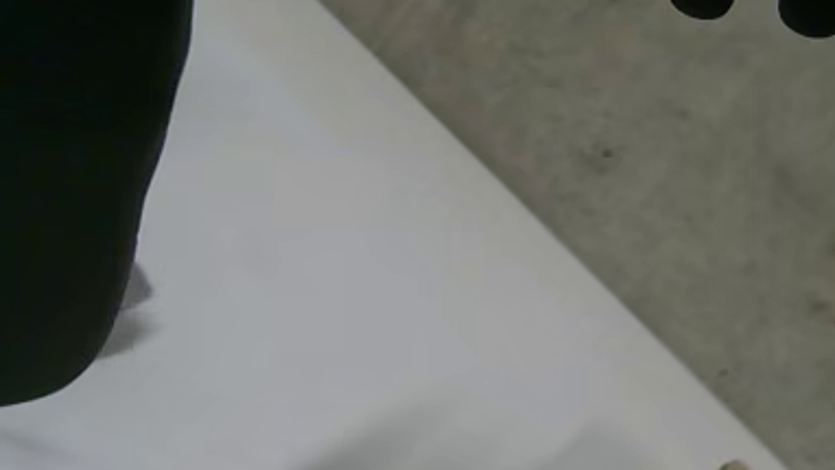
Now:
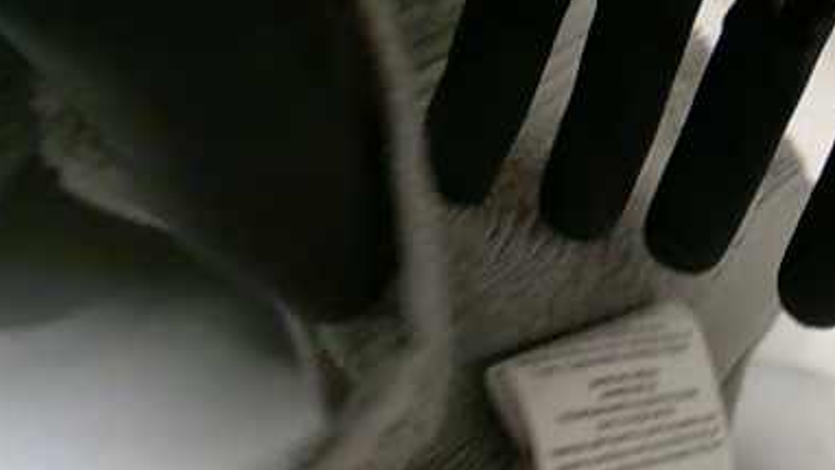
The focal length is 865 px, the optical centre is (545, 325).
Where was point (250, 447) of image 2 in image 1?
out of view
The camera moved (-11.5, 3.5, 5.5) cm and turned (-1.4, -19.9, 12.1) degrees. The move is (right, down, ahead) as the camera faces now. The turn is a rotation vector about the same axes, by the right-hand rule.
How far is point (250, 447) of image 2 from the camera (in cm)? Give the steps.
In image 1: out of view, so can't triangulate
Estimated depth ≈ 15.5 cm
